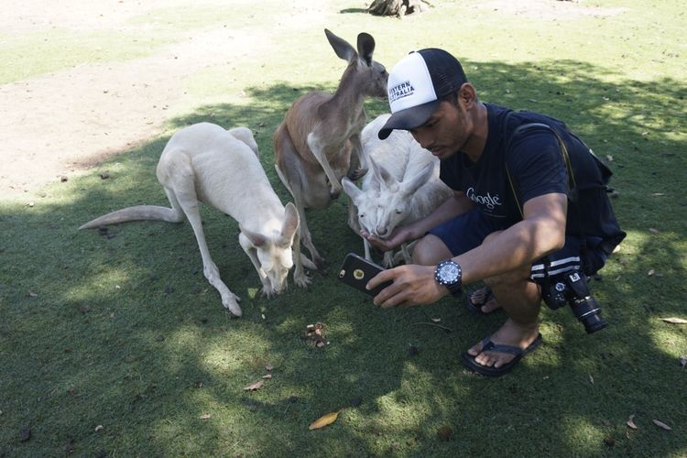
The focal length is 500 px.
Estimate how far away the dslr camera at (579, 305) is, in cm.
233.0
